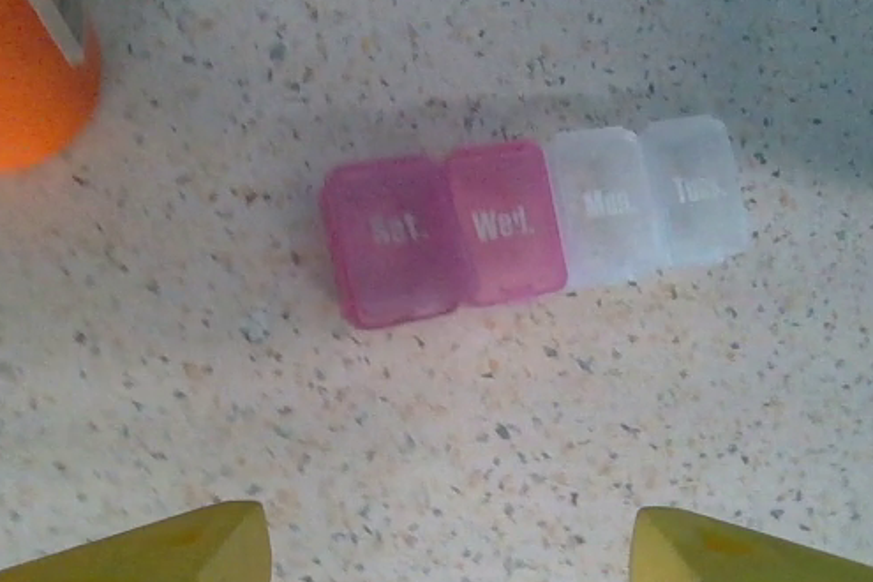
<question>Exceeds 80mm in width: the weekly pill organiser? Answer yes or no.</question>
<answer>no</answer>
